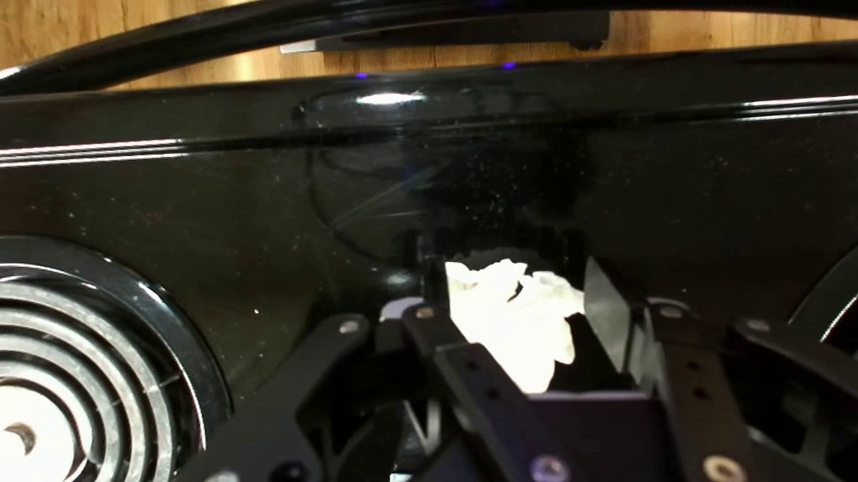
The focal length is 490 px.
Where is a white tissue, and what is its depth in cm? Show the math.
Position in the image: (505, 320)
Edges: (475, 270), (572, 360)
Apparent span = sqrt((572 - 475)^2 + (360 - 270)^2) = 132 px
Real span ≈ 5.7 cm
Depth = focal length * real span / apparent span = 490 * 5.7 / 132 = 21.2 cm
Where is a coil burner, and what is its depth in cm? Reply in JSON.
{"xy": [114, 400], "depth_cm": 22.1}
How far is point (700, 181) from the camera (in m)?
0.207
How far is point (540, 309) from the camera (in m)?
0.209
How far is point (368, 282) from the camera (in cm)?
22.0
